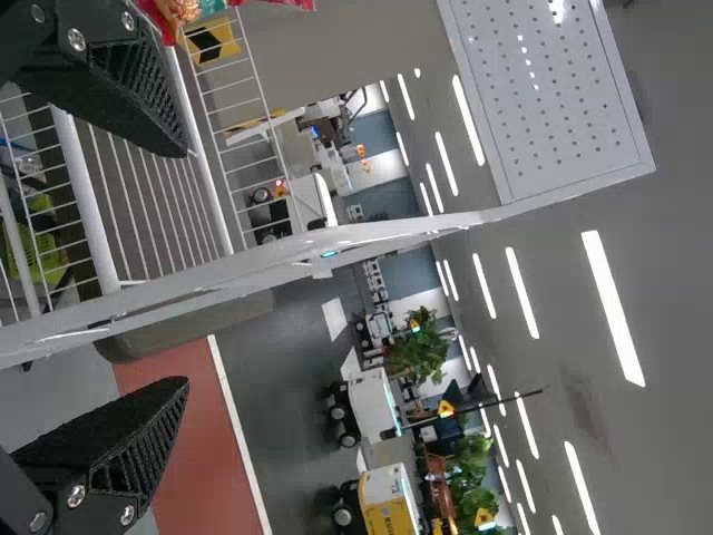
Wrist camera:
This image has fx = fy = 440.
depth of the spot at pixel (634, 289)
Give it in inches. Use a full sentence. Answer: The distance from the camera to the spot at pixel (634, 289) is 119.1 in.
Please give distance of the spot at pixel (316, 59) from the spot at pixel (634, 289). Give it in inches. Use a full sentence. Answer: The spot at pixel (316, 59) and the spot at pixel (634, 289) are 102.1 in apart.
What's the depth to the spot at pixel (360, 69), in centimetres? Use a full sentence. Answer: The distance from the camera to the spot at pixel (360, 69) is 215.8 cm.
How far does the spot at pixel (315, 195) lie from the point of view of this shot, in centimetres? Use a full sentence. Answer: The z-distance from the camera to the spot at pixel (315, 195) is 414.5 cm.
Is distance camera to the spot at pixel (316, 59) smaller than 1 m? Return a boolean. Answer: False
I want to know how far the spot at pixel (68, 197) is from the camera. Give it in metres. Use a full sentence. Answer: The spot at pixel (68, 197) sits 0.573 m from the camera.
